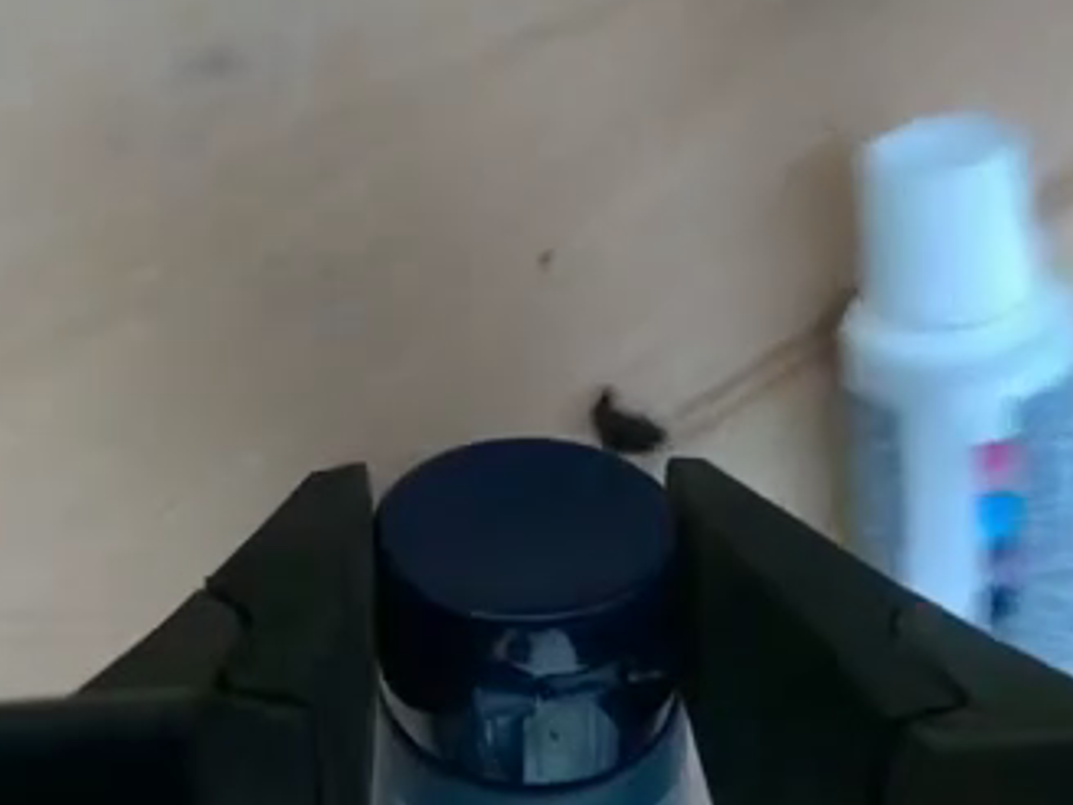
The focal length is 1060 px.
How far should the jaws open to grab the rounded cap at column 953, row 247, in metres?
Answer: ~0.018 m
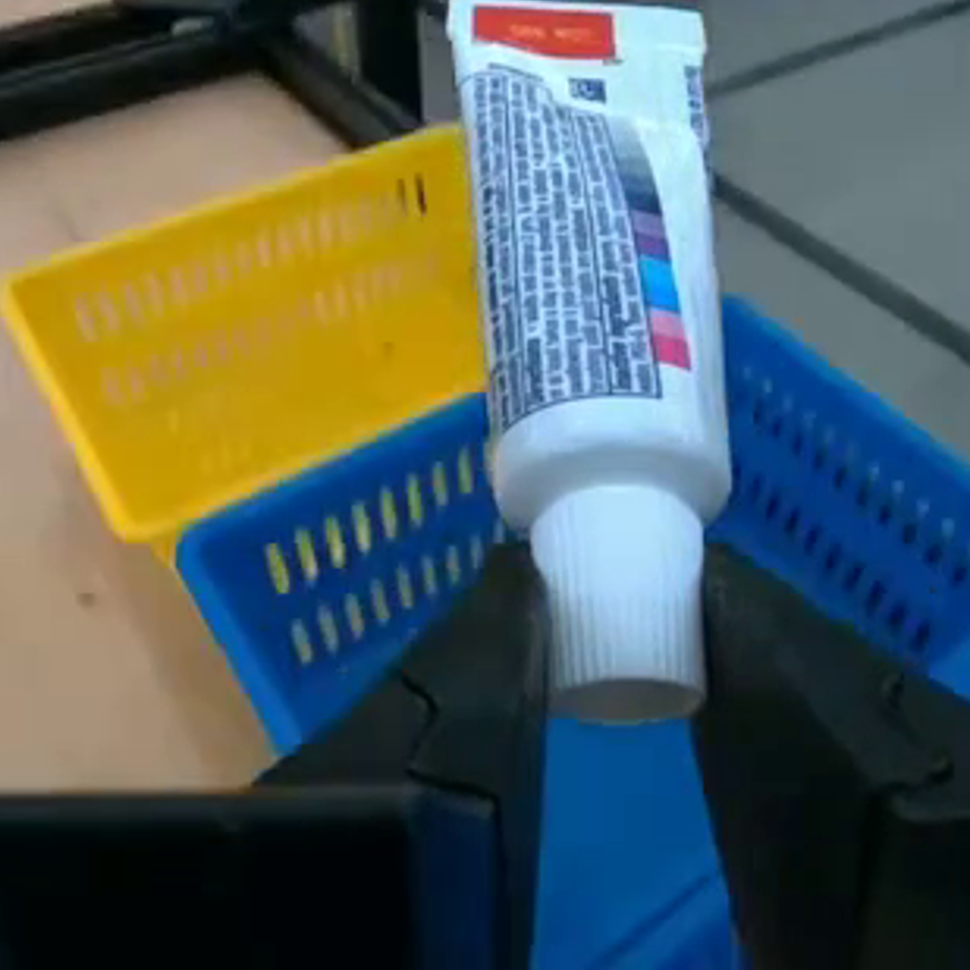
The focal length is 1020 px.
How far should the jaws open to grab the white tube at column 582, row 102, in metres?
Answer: ~0.024 m
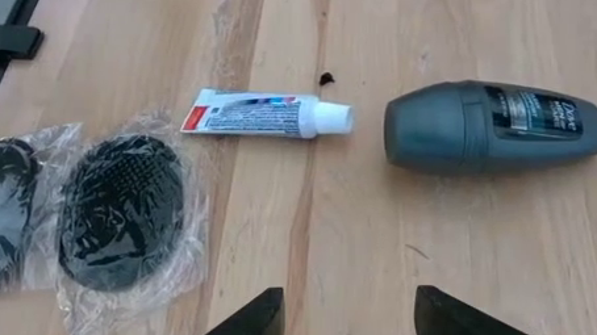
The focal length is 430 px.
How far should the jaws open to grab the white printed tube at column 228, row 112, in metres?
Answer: ~0.025 m
